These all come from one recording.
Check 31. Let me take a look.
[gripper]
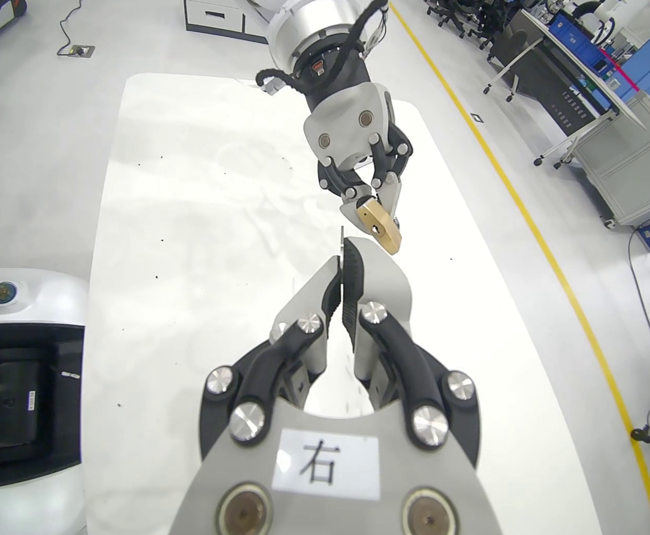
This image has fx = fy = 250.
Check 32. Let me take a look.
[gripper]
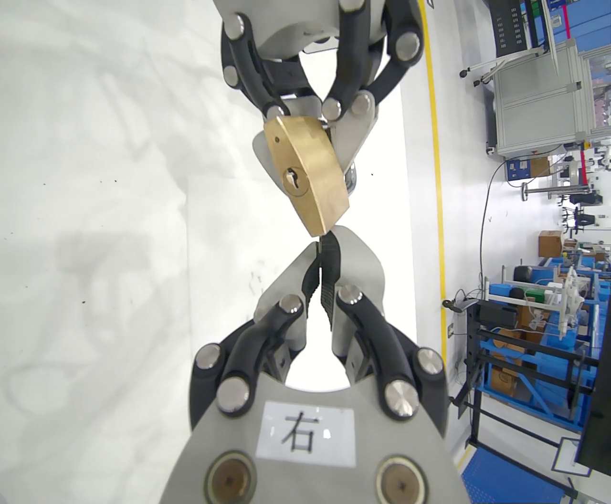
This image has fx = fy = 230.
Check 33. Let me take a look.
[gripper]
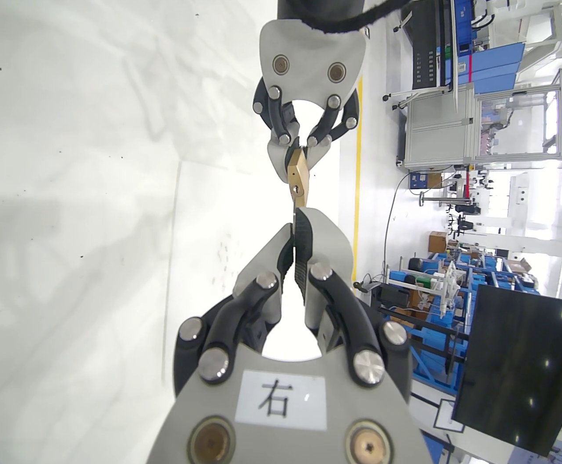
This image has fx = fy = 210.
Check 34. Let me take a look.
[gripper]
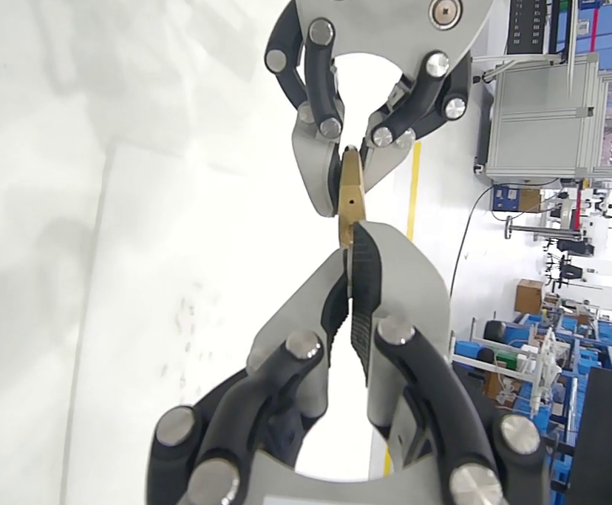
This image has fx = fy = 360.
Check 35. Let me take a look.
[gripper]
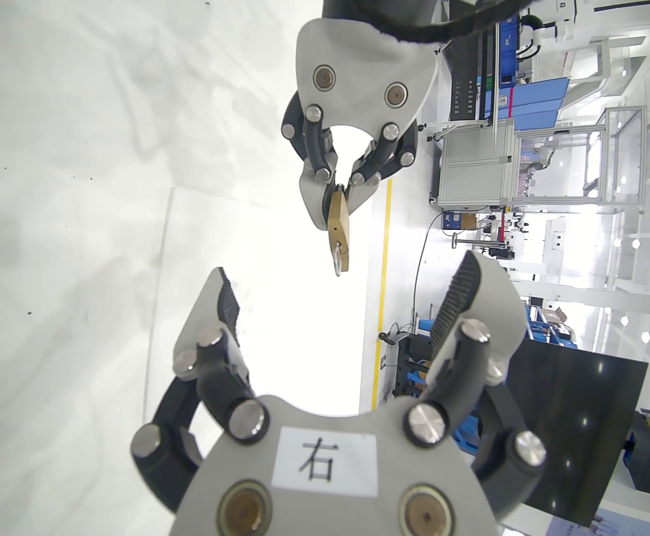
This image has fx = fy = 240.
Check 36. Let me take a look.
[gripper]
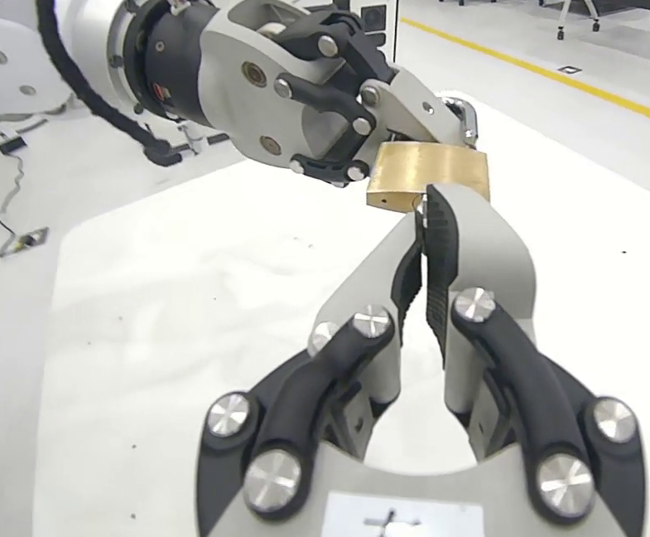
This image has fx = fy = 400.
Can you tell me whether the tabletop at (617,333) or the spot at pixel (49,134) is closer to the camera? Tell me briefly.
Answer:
The tabletop at (617,333).
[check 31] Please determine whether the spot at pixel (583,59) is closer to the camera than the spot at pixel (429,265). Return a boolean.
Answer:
false
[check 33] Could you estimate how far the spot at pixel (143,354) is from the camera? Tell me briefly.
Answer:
Approximately 25.7 cm.
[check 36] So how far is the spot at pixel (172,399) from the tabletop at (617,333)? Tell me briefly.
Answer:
roughly 35.6 cm
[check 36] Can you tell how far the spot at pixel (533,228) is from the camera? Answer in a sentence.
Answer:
It's roughly 36.2 cm from the lens.
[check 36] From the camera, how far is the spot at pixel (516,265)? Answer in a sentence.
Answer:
The spot at pixel (516,265) sits about 8.3 cm away.
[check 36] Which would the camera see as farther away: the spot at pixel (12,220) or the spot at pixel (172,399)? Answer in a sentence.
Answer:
That's the spot at pixel (12,220).
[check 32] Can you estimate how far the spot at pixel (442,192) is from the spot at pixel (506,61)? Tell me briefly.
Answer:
Somewhere around 159.3 cm.
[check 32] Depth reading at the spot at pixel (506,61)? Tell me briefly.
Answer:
Approximately 205.6 cm.
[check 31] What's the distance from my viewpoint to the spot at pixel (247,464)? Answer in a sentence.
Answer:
The camera is 6.0 cm from the spot at pixel (247,464).
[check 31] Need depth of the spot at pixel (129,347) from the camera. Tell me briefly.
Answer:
Around 26.1 cm.
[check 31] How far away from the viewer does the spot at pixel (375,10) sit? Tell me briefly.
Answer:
14.6 cm, roughly.
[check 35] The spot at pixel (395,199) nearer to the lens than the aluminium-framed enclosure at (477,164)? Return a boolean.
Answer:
true
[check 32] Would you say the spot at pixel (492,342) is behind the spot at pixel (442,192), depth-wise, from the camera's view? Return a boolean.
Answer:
true
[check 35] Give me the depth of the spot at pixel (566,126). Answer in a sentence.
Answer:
It's about 239.9 cm away.
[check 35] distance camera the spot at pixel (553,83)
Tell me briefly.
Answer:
463.8 cm from the camera.
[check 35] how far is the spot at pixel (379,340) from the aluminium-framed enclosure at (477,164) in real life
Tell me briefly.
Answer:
Around 240.7 cm.
